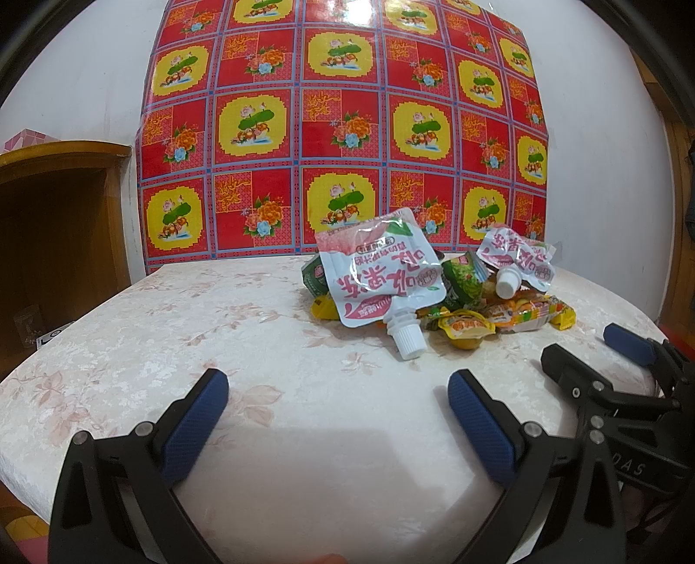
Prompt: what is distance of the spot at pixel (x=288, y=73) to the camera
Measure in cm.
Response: The camera is 32.6 cm from the spot at pixel (x=288, y=73).

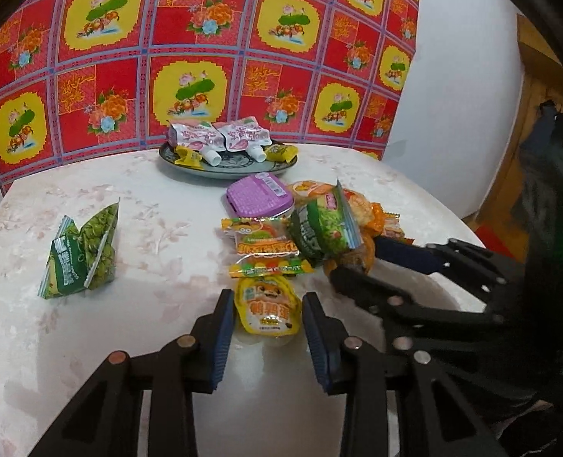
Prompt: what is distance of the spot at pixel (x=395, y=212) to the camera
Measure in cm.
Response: The camera is 26.5 cm from the spot at pixel (x=395, y=212).

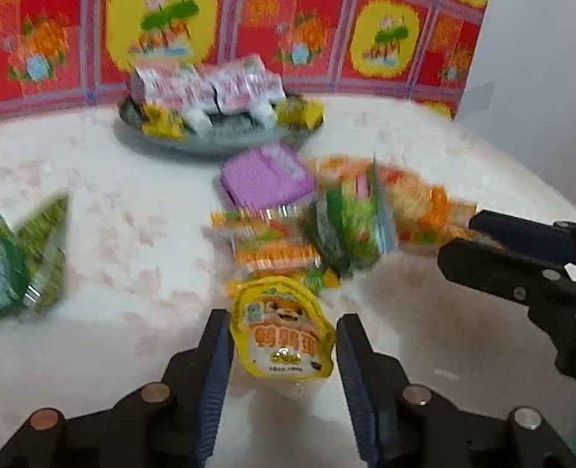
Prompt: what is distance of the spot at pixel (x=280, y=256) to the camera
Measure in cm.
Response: The camera is 16.4 cm from the spot at pixel (x=280, y=256).

